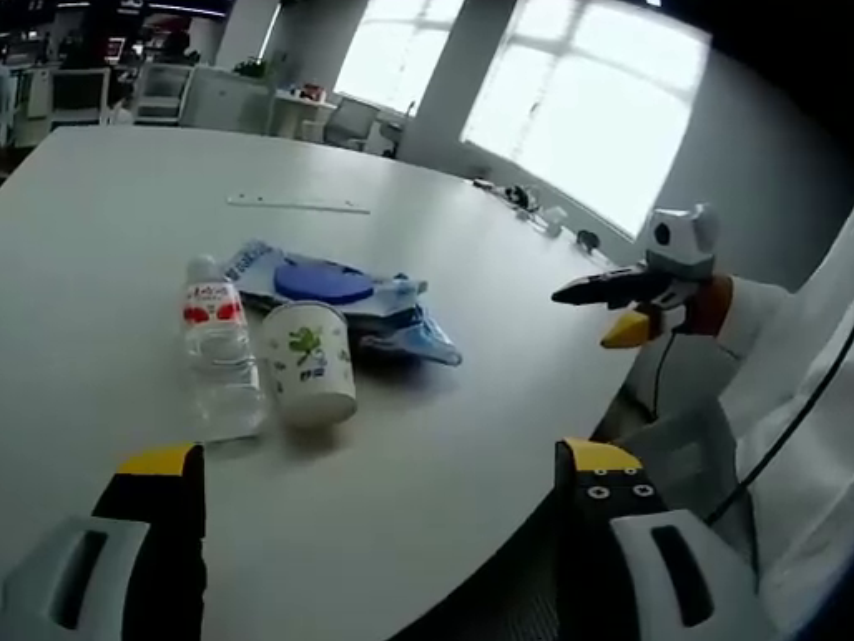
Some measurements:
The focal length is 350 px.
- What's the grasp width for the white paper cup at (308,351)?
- 5.8 centimeters
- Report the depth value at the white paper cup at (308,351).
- 24.0 centimeters
